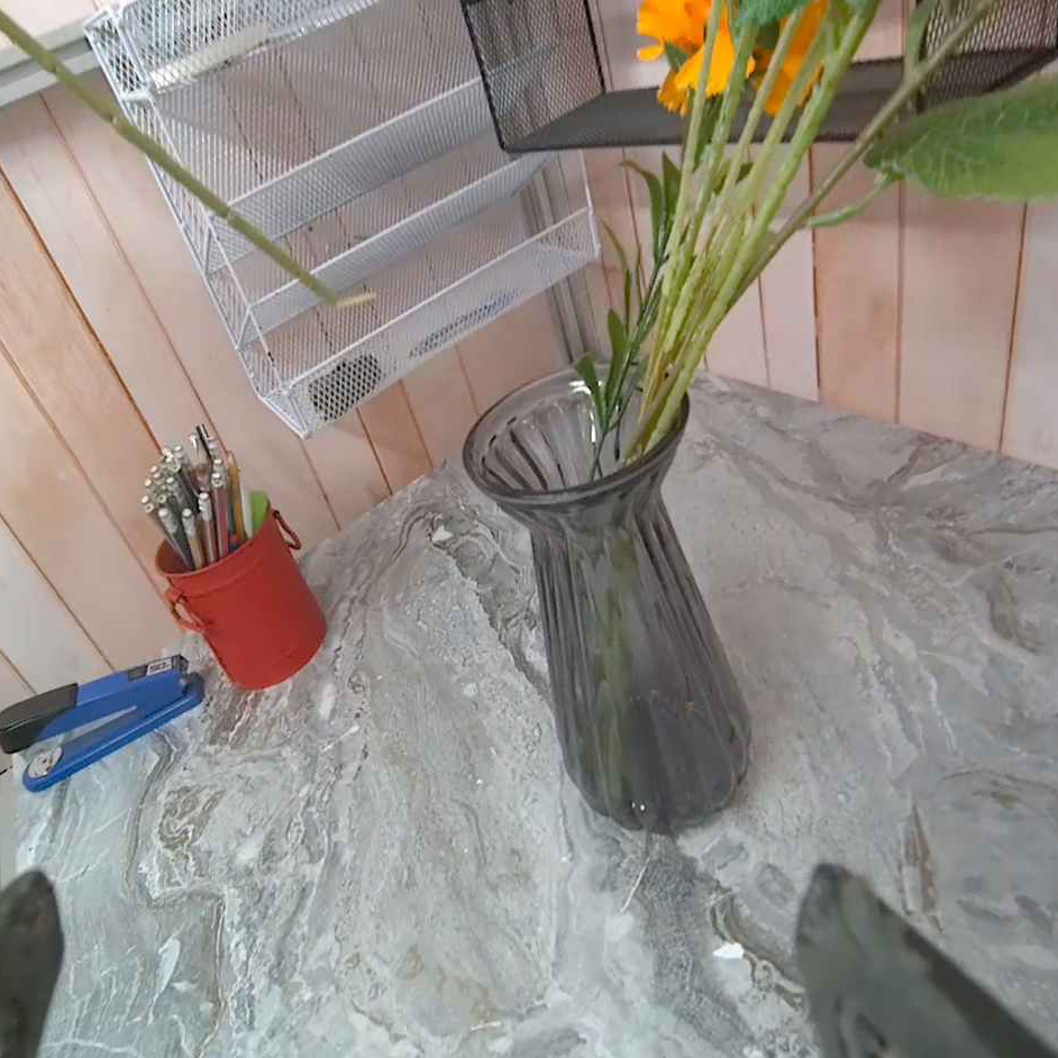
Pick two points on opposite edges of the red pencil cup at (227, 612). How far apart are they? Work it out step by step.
Actual span ≈ 9.8 cm
Edges: (183, 626), (309, 587)
Apparent span = √((309 - 183)² + (626 - 587)²) = 132 px
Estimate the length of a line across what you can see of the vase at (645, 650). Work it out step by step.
Actual span ≈ 22.2 cm
Edges: (553, 375), (702, 819)
Apparent span = √((702 - 553)² + (819 - 375)²) = 468 px
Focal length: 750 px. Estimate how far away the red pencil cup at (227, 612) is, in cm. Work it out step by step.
Depth = focal length × actual span / apparent span = 750 × 9.8 / 132 = 55.7 cm
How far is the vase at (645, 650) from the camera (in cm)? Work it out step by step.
Depth = focal length × actual span / apparent span = 750 × 22.2 / 468 = 35.6 cm
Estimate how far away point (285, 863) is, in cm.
46.5
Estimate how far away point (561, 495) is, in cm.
29.6
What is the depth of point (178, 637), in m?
0.75
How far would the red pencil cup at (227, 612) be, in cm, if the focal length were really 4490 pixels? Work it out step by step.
Depth = focal length × actual span / apparent span = 4490 × 9.8 / 132 = 333.3 cm
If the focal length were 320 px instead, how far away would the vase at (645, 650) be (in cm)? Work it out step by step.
Depth = focal length × actual span / apparent span = 320 × 22.2 / 468 = 15.2 cm
